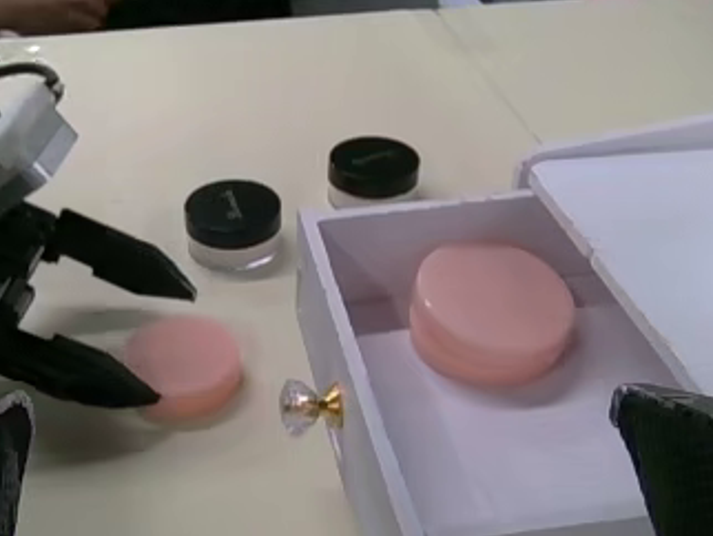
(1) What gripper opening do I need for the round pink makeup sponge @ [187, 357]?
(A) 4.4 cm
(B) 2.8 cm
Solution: A
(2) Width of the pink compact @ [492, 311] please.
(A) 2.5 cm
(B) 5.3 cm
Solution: B
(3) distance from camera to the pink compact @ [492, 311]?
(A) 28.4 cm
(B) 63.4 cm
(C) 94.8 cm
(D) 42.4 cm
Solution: A
